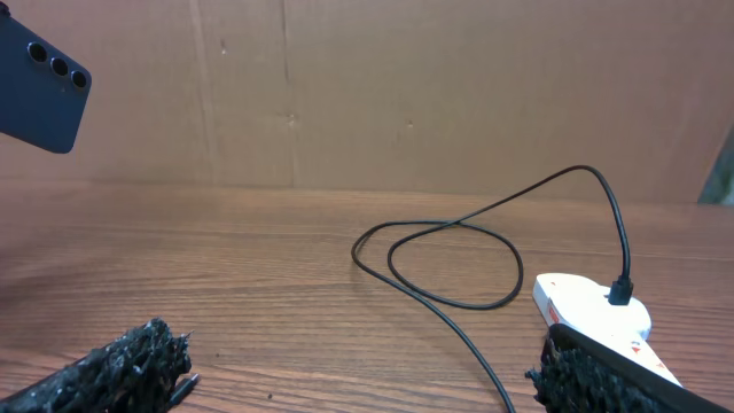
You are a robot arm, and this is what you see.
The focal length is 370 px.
**Distance from the end of the fingers to the socket at column 596, row 314, please. Reply in plain English.**
Measured from the fingertips, the socket at column 596, row 314 is 299 millimetres away.

